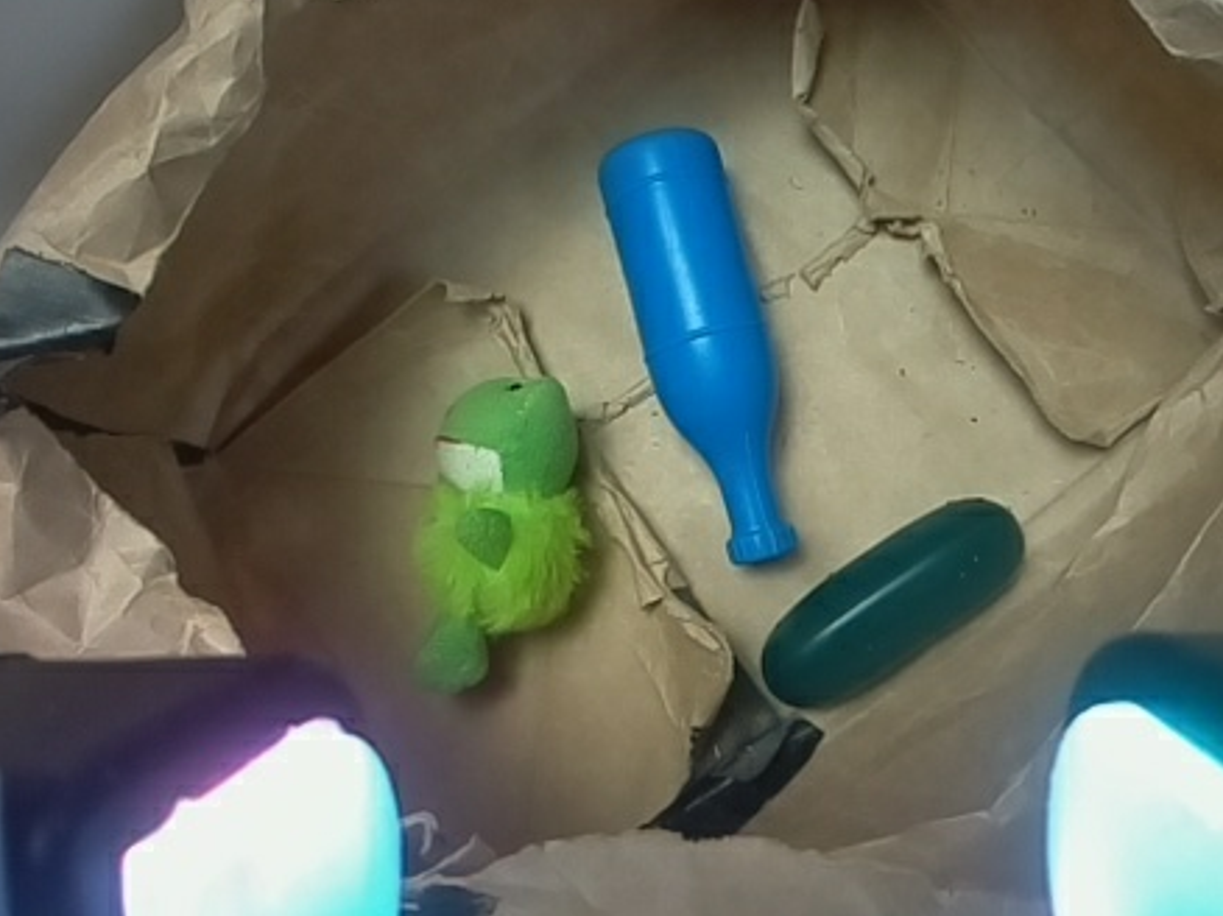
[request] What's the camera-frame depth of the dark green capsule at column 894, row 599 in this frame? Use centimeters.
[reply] approx. 22.1 cm
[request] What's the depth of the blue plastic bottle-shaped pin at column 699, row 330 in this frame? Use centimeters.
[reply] approx. 22.6 cm
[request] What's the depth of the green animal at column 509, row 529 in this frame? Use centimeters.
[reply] approx. 21.5 cm
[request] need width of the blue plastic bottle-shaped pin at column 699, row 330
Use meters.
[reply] approx. 0.031 m
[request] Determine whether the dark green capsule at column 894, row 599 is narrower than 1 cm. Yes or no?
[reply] no
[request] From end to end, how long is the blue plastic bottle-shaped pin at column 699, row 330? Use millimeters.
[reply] approx. 112 mm
